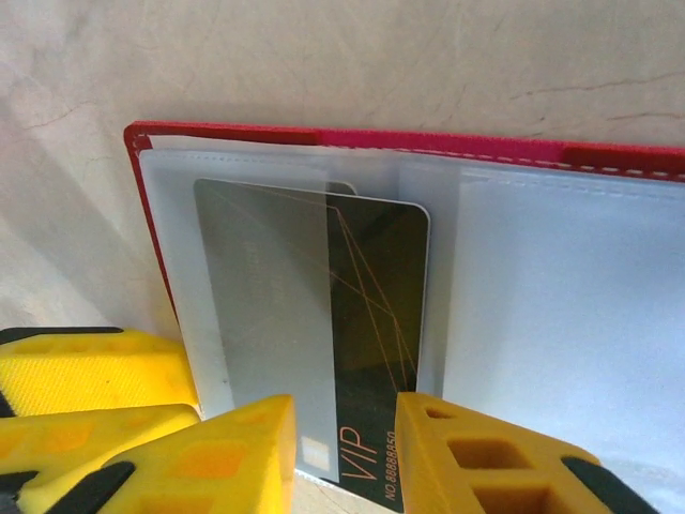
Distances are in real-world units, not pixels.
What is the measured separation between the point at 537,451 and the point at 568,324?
2.0 cm

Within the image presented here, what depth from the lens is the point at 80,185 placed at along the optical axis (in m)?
0.138

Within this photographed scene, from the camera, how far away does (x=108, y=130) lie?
120mm

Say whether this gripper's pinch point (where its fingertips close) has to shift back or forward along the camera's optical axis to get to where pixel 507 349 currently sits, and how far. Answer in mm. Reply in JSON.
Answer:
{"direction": "back", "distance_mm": 18}

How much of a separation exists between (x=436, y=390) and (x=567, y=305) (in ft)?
0.106

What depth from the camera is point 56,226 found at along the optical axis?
15.7 cm

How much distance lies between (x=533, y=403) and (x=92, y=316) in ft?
0.548

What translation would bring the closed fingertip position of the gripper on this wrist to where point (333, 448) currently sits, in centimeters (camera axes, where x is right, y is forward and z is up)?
(-0.3, 1.7, -1.5)

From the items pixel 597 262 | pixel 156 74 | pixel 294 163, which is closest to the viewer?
pixel 597 262

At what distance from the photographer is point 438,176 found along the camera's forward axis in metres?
0.069

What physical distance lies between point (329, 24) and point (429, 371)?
2.74 inches

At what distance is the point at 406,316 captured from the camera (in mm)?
83

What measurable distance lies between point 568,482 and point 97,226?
0.148 meters

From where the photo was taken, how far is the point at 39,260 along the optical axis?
0.576 ft

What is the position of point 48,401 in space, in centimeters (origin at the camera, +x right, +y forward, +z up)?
(-8.8, 12.7, -4.4)

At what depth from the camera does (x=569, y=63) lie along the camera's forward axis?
6.2 centimetres

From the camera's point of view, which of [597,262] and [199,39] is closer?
[597,262]

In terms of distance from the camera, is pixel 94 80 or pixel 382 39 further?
pixel 94 80

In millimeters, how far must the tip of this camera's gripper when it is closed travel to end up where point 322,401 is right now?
12

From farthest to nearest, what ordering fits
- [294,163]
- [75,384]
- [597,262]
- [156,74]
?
[75,384] > [156,74] > [294,163] > [597,262]

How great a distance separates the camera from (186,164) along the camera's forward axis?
0.095 meters

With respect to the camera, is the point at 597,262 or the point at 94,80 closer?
the point at 597,262

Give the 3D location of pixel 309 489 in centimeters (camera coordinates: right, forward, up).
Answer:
(-1.0, 14.4, -8.0)

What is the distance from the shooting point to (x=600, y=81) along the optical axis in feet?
0.201

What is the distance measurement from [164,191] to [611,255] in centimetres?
9.2

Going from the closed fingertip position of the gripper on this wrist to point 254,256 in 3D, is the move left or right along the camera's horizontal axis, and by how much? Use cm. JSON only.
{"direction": "left", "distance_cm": 2.0}

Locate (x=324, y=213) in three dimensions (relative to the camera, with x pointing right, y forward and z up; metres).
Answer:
(-0.003, 0.082, 0.009)
